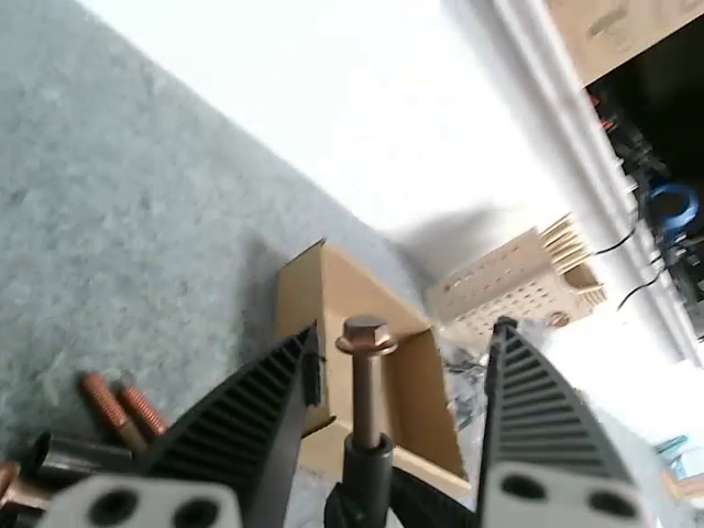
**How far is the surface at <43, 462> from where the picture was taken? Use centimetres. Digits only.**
18.3

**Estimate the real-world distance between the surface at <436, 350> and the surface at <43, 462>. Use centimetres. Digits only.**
32.7

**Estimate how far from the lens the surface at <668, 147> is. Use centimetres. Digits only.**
78.8

